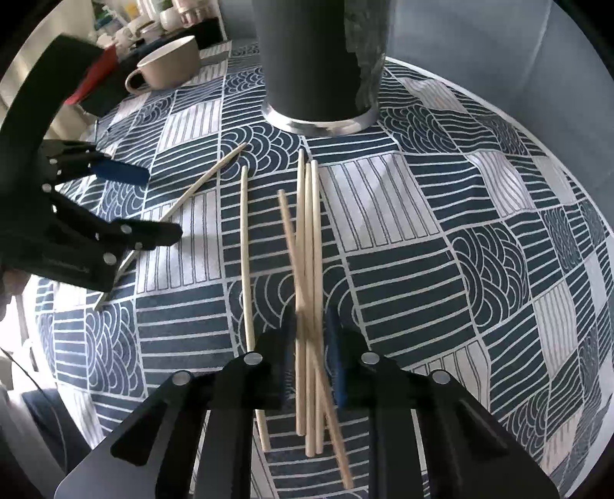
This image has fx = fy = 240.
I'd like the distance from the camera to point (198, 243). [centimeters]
15.3 cm
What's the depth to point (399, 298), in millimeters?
133 mm
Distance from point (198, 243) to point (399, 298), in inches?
5.4 in
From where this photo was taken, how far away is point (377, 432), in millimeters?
47 mm
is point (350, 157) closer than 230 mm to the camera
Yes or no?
yes
